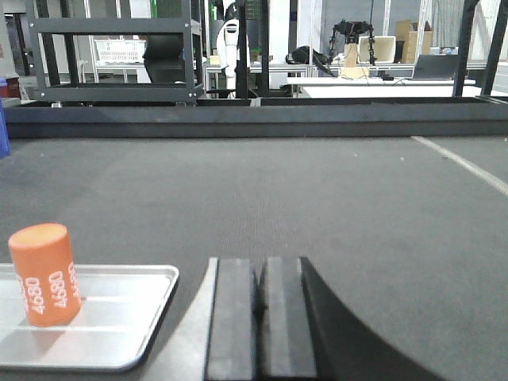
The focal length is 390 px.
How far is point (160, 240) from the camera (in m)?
0.503
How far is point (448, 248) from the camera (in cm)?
47.4
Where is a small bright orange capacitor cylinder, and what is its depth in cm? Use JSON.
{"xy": [41, 250], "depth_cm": 33.0}
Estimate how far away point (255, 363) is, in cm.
7.4
